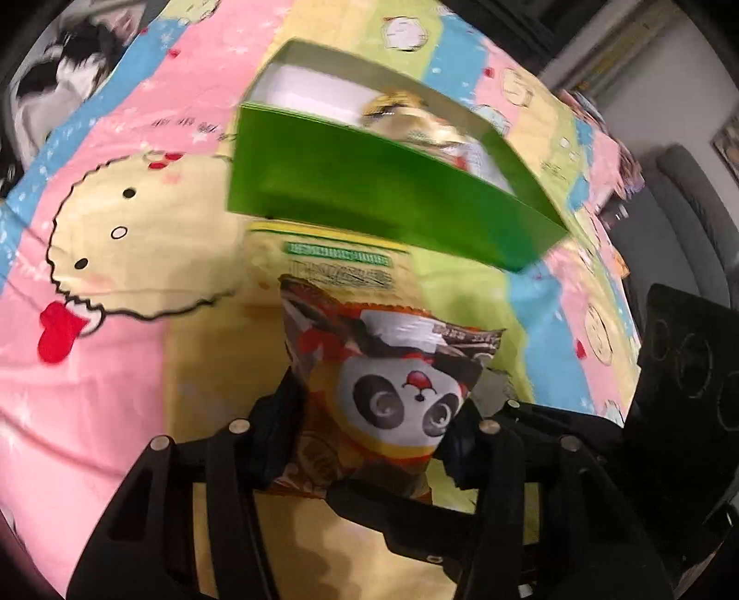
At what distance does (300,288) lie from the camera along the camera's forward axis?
0.270 feet

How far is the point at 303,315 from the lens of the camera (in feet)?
0.259

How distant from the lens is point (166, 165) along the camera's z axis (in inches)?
5.27

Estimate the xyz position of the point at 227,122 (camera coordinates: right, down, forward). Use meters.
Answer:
(-0.120, -0.151, 0.180)

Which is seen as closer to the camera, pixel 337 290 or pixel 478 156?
pixel 337 290

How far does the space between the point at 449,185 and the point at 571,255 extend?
362mm

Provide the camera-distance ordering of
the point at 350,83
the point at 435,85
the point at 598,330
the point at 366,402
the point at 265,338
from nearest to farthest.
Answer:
the point at 366,402, the point at 265,338, the point at 350,83, the point at 598,330, the point at 435,85

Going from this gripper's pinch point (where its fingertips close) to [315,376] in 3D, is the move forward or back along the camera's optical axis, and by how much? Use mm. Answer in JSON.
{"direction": "back", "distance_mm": 53}

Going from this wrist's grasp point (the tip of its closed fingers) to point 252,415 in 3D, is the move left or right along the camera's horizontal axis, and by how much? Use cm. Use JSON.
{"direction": "left", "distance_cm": 3.8}

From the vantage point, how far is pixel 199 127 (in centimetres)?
16.2

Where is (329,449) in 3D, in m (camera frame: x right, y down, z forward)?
(-0.012, 0.044, 0.076)

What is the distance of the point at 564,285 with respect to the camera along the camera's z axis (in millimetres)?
308

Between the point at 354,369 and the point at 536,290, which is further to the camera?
the point at 536,290

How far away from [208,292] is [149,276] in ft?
0.107

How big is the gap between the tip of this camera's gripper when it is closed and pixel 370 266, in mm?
60

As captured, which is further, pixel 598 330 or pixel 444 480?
pixel 598 330

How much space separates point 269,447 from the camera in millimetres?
69

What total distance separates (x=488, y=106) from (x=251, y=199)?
1.696 ft

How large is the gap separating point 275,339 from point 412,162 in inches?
4.44

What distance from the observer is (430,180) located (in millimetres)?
147

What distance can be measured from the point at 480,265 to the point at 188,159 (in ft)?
0.796

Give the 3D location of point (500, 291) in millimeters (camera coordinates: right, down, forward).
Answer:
(113, -9, 228)

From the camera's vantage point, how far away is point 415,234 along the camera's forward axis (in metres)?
0.192

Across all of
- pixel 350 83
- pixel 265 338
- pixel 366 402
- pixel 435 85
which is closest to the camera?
pixel 366 402

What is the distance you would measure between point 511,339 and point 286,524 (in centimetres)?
20.1

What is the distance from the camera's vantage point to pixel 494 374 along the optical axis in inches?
7.21

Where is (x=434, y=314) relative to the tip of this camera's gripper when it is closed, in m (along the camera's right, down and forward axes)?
(0.043, -0.027, 0.054)
